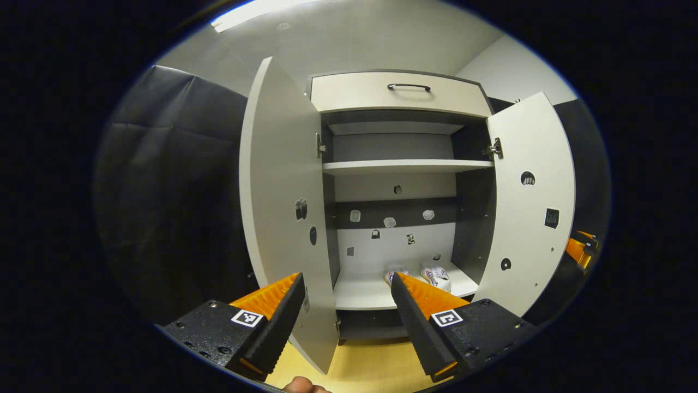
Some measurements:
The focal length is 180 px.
The depth of the bottom shelf located at [360, 292] exceeds that of the point at [285, 87] by 328 millimeters.
The distance between the camera and the point at [405, 302] comes out to 93 millimeters.
The scene depth at the point at [304, 310] is 214 millimeters.
Weighing the point at [377, 291] against the point at [364, 266] for camera distance, the nearer is the point at [377, 291].
The camera is separated from the point at [390, 276] by 544 millimeters.
